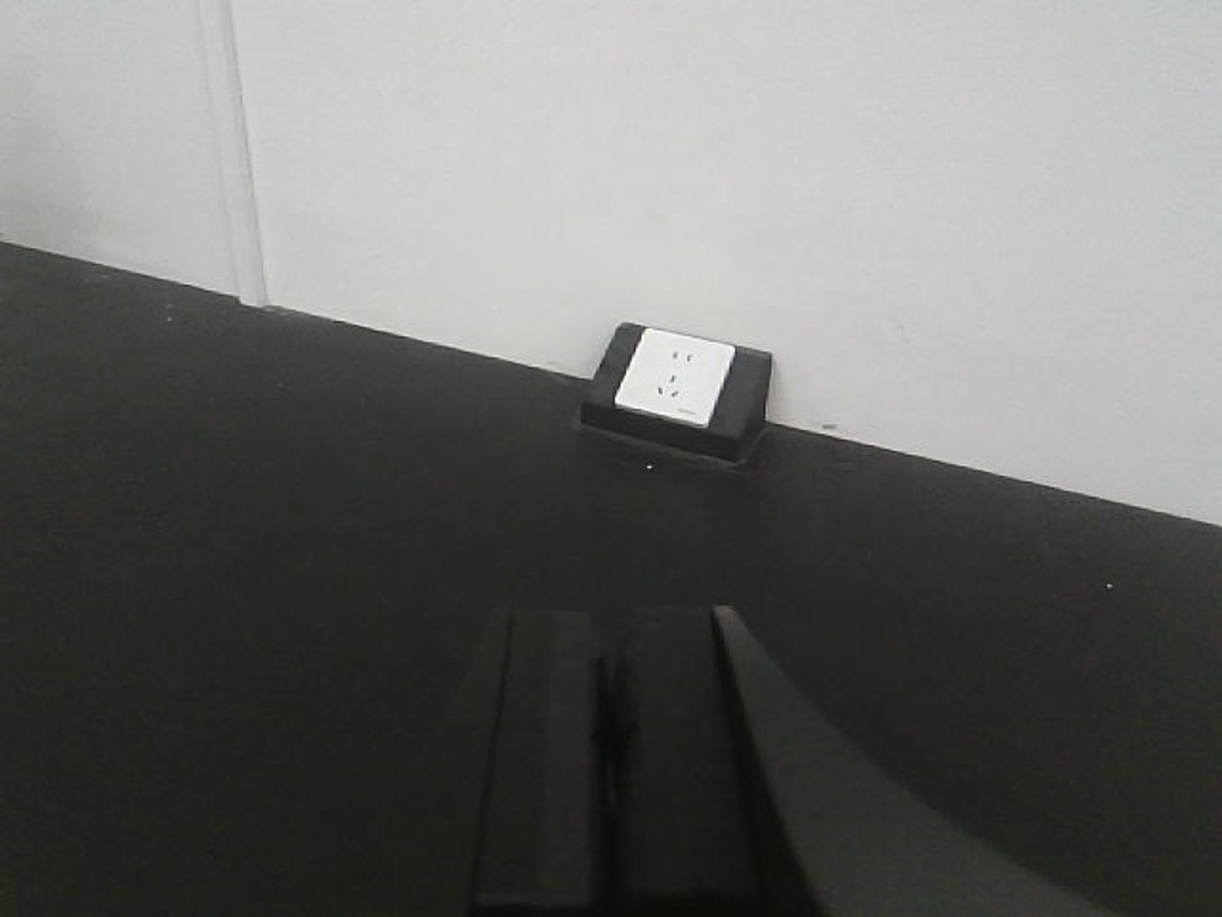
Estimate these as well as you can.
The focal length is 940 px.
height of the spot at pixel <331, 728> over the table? 0 millimetres
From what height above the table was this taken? 379 millimetres
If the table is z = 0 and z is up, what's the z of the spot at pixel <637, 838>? 309 millimetres
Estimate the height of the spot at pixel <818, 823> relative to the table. 317 millimetres
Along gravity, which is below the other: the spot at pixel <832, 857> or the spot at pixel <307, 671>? the spot at pixel <307, 671>
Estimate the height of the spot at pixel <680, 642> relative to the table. 307 millimetres
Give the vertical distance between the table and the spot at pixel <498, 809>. 311 millimetres
